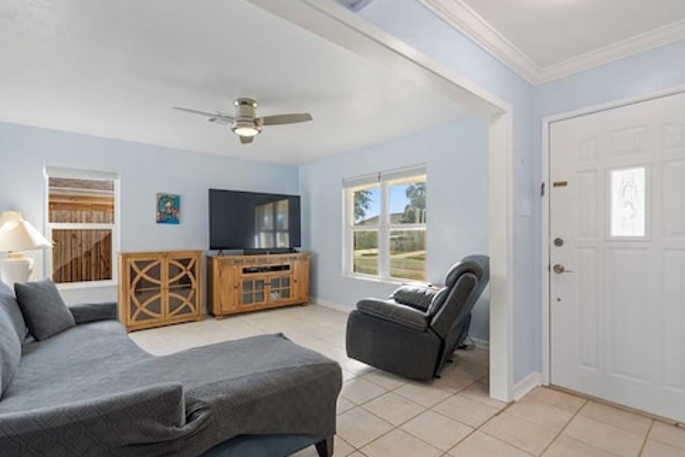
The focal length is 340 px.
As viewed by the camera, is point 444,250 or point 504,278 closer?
point 504,278

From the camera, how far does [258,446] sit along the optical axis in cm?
142

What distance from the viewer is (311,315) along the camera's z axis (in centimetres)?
482

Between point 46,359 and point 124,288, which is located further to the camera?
point 124,288

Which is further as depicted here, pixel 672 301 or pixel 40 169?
pixel 40 169

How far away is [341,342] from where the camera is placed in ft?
11.8

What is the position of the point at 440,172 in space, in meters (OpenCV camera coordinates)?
(1.12, -0.63, 4.00)

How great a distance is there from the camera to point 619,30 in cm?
208

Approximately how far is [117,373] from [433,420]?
5.82ft

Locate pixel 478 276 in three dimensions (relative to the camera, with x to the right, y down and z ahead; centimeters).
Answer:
(100, 36, 255)

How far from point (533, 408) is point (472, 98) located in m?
2.02

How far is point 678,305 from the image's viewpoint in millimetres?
2048

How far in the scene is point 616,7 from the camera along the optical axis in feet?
6.20

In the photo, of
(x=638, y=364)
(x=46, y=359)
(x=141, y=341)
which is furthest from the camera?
(x=141, y=341)

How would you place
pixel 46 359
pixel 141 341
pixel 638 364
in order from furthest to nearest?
pixel 141 341
pixel 638 364
pixel 46 359

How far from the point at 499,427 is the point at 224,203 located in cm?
420

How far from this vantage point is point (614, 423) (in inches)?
81.1

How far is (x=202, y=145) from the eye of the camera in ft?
14.9

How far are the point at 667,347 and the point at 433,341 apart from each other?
1.36 m

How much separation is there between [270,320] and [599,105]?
4.05m

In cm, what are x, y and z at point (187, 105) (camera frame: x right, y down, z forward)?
(-141, -111, 314)

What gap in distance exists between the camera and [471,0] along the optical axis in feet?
6.03

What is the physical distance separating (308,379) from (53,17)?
233cm
